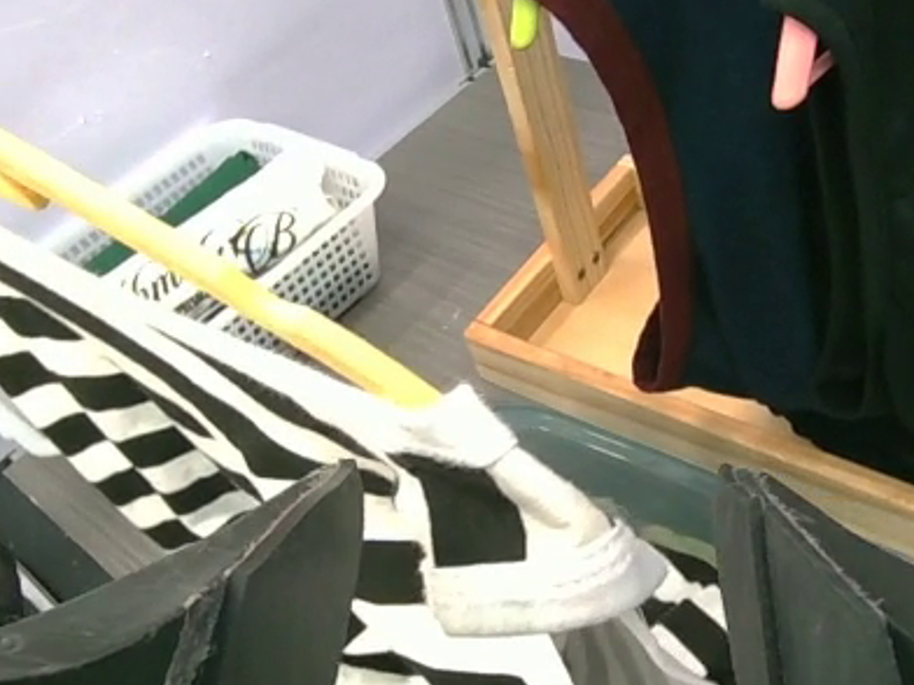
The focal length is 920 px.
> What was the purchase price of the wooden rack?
The price of the wooden rack cannot be determined from the photo.
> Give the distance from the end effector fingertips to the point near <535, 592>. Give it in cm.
Around 1.7 centimeters to the point near <535, 592>.
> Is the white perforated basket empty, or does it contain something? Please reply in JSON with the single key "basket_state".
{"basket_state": "contains something"}
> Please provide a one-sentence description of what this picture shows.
Two dark gripper fingers are positioned around a black-and-white patterned fabric item near a yellow rod, with a white basket, a wooden rack and dark hanging garments in the background.
